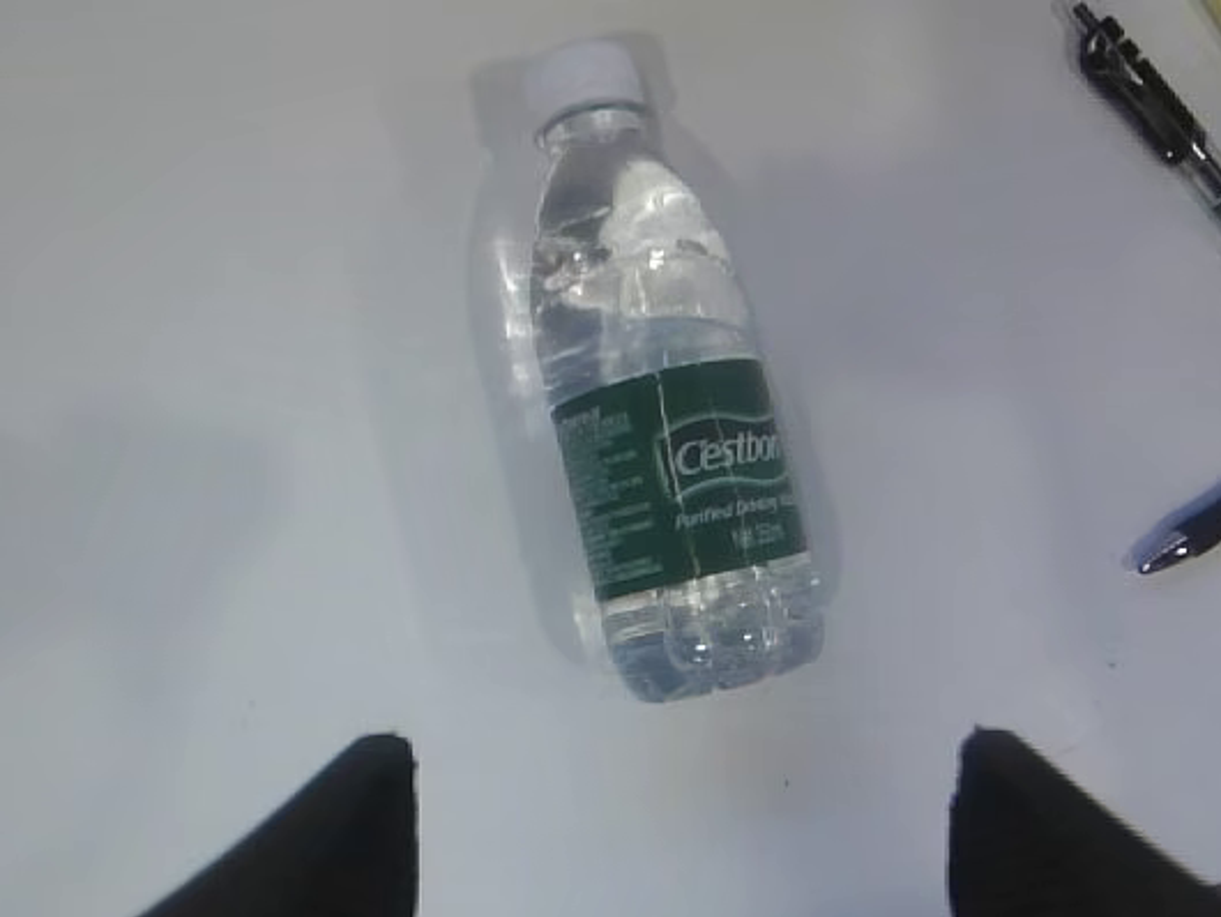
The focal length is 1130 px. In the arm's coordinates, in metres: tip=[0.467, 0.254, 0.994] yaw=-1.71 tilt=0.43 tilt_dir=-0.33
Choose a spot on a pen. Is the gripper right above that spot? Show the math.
Pen: pixel (1111, 58)
Where the gripper would land: (616, 672)
Offset right in the image ≈ 0.151 m
Offset up in the image ≈ 0.186 m
Image right, in the arm's axes = (cos(yaw), sin(yaw)) = (cos(-1.71), sin(-1.71)) = (-0.139, -0.990)
Image up, in the arm's axes = (-sin(yaw), cos(yaw)) = (0.990, -0.139)
Move = offset right * image right + offset up * image up = 0.151 * (-0.139, -0.990) + 0.186 * (0.990, -0.139) = (0.163, -0.175) m
Target = tip + move = (0.467, 0.254) + (0.163, -0.175) = (0.630, 0.079) m
Length of the move = sqrt(0.163^2 + (-0.175)^2) = 0.239 m
Lined up (within 0.02 m)? 0.239 >= 0.02, so no
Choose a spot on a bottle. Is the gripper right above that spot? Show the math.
Bottle: pixel (706, 586)
Where the gripper would land: (616, 672)
Offset right in the image ≈ 0.021 m
Offset up in the image ≈ 0.023 m
Image right, in the arm's axes = (cos(yaw), sin(yaw)) = (cos(-1.71), sin(-1.71)) = (-0.139, -0.990)
Image up, in the arm's axes = (-sin(yaw), cos(yaw)) = (0.990, -0.139)
Move = offset right * image right + offset up * image up = 0.021 * (-0.139, -0.990) + 0.023 * (0.990, -0.139) = (0.020, -0.024) m
Target = tip + move = (0.467, 0.254) + (0.020, -0.024) = (0.487, 0.230) m
Length of the move = sqrt(0.020^2 + (-0.024)^2) = 0.031 m
Lined up (within 0.02 m)? 0.031 >= 0.02, so no
